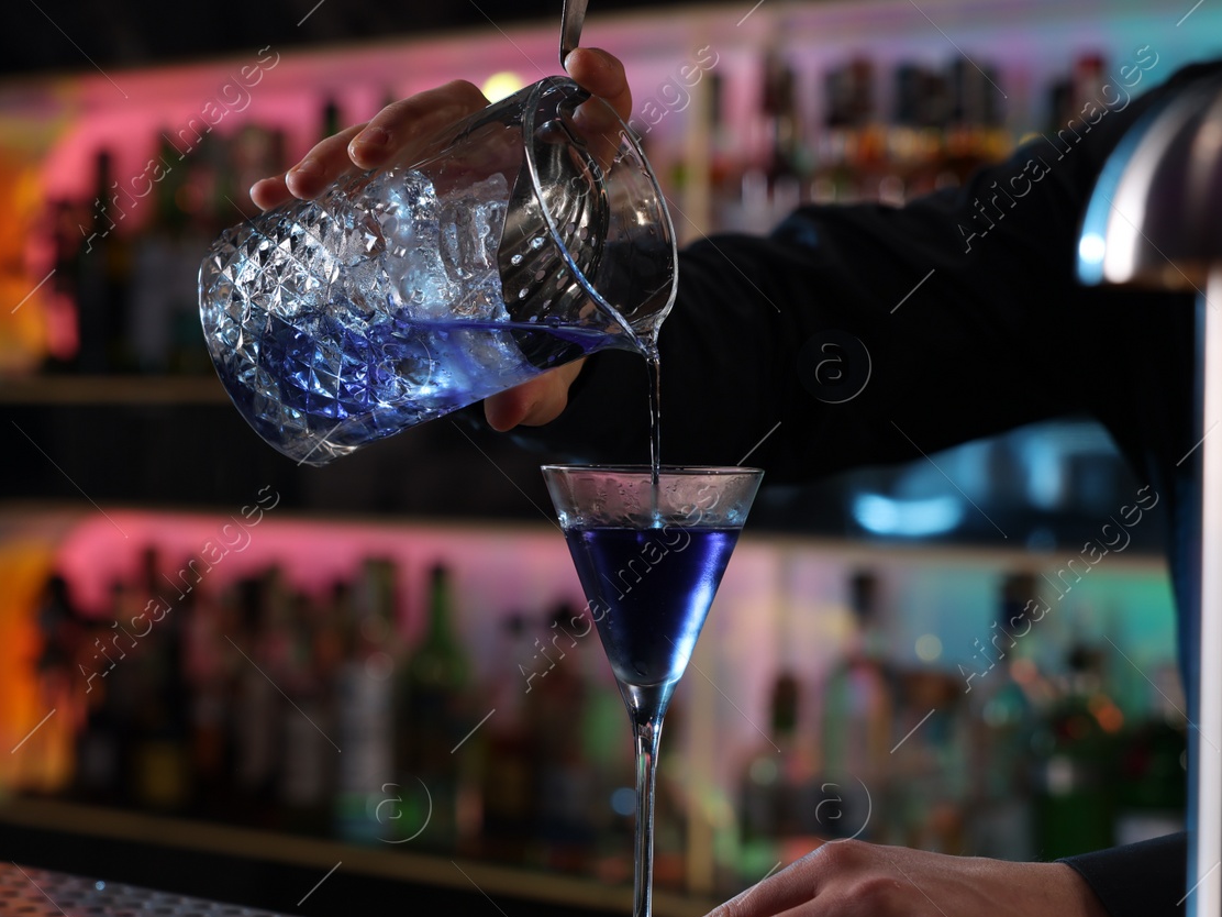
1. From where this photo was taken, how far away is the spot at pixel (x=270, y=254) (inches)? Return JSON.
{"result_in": 34.6}
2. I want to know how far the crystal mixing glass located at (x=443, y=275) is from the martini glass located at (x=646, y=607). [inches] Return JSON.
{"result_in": 5.0}
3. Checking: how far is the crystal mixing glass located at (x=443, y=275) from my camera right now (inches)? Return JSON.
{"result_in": 33.8}
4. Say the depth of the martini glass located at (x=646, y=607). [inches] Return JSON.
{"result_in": 32.8}
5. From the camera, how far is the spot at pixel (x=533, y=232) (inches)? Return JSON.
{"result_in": 33.9}
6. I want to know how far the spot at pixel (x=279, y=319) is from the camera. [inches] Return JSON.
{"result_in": 34.4}
